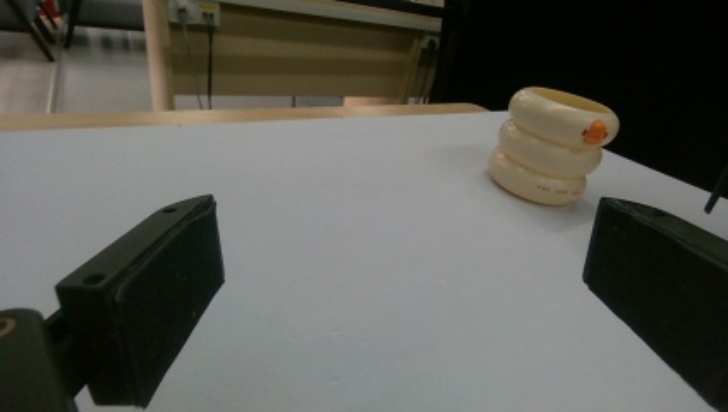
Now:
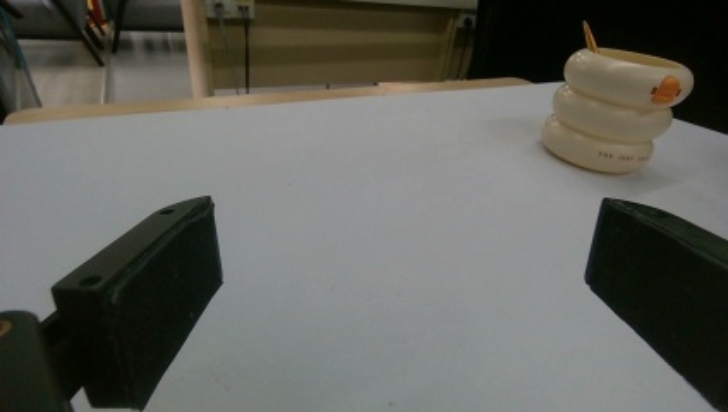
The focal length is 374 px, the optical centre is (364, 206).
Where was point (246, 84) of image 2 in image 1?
[208, 93]
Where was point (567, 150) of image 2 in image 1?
[510, 181]
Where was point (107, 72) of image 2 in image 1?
[57, 69]
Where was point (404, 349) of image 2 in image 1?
[339, 385]
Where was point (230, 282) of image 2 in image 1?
hidden
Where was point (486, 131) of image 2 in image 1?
[438, 159]
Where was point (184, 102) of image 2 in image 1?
[136, 115]
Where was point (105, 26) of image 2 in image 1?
[58, 19]
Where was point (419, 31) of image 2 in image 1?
[385, 50]
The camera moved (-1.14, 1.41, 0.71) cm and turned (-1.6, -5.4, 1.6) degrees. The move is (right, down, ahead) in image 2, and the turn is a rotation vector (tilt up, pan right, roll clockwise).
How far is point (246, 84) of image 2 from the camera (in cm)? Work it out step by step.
Match in image 1: (208, 93)
Lens distortion: small
With the camera's turn undone = (208, 93) rotated by (1.6, 5.4, -1.6) degrees = (244, 89)
Shift in y = 89 - 84 = 5 px, too small to triangulate
Depth by eye ~ 154.6 cm
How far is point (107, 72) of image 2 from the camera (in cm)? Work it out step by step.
Match in image 1: (57, 69)
Lens distortion: small
With the camera's turn undone = (57, 69) rotated by (1.6, 5.4, -1.6) degrees = (106, 75)
Shift in y = 75 - 72 = 3 px, too small to triangulate
Depth by eye ~ 262.0 cm
